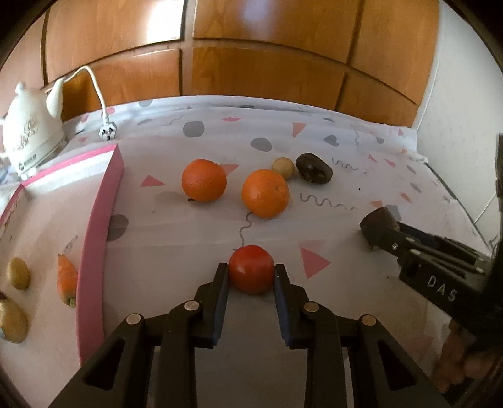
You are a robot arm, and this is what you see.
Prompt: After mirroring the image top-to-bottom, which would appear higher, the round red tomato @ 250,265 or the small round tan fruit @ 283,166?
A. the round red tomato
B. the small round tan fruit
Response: A.

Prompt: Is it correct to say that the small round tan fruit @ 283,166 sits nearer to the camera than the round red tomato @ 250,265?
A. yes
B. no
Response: B.

